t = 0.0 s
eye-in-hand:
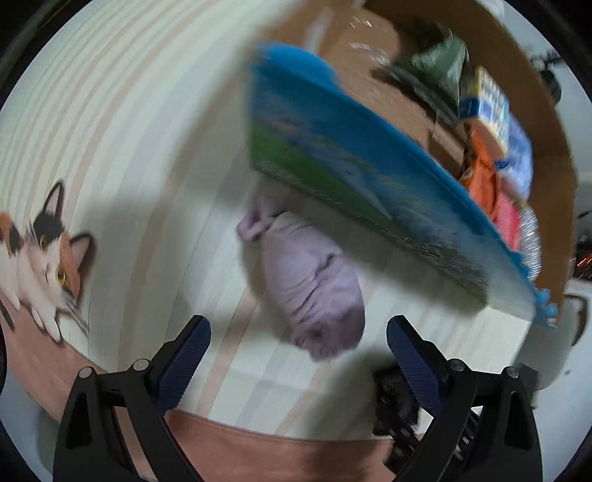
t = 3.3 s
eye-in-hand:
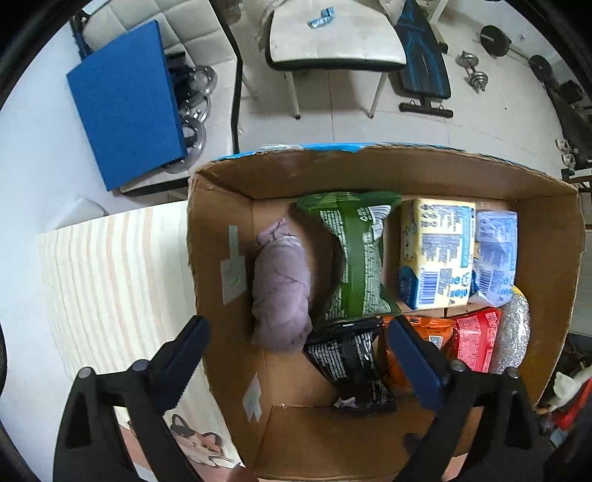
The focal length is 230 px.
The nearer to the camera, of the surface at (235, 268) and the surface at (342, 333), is the surface at (235, 268).
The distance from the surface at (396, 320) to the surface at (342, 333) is 3.9 inches.
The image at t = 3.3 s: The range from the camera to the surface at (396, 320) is 3.9 inches.
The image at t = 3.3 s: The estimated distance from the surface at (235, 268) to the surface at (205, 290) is 1.8 inches.
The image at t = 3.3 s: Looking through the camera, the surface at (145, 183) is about 20.5 inches away.
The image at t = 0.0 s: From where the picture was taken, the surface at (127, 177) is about 4.8 inches away.
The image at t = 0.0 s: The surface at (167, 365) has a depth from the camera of 2.5 inches.
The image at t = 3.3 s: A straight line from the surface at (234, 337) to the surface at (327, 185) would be 5.0 inches long.
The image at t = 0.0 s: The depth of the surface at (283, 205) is 5.7 inches.
